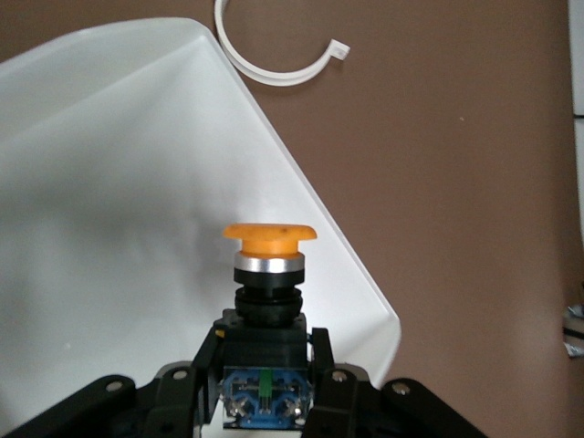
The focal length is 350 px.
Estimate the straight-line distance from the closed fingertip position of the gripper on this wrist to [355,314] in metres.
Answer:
0.128

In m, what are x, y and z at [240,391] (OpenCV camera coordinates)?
(-0.020, 0.065, 0.133)

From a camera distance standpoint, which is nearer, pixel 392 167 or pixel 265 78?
pixel 265 78

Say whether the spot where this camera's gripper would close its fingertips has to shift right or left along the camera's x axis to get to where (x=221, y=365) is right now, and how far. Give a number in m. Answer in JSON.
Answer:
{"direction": "left", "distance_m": 0.019}

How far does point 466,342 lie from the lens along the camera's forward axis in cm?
50.3

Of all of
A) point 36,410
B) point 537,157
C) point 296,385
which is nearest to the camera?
point 296,385

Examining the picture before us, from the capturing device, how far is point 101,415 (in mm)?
99

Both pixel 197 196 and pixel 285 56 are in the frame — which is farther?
pixel 285 56

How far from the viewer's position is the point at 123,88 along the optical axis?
232 mm

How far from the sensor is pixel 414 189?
1.627 ft

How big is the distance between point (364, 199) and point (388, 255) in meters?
0.084

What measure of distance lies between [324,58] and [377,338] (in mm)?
368

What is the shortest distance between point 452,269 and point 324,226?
31.3 centimetres

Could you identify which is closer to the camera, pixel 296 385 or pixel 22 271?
pixel 296 385

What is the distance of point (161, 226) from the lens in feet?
0.814

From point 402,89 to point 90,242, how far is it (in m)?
0.440

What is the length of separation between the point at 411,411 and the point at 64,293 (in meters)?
0.229

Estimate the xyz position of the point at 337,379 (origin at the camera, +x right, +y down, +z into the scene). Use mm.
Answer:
(14, 52, 114)

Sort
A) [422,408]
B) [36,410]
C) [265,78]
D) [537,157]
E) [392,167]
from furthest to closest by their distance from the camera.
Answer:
[537,157] > [392,167] > [265,78] > [36,410] > [422,408]

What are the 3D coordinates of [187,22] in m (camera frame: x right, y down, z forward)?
(-0.071, -0.132, 0.233)

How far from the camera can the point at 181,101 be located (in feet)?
0.810

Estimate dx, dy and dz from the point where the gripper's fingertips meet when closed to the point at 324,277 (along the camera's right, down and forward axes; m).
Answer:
(0.034, -0.015, 0.109)

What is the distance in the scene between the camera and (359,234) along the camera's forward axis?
0.478m

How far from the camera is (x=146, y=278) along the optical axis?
0.805ft

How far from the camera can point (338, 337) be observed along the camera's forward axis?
0.897 ft

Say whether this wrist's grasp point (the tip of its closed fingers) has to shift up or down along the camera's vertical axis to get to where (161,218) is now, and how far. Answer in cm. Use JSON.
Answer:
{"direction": "up", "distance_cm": 6.1}

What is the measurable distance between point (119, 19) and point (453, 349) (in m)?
0.620
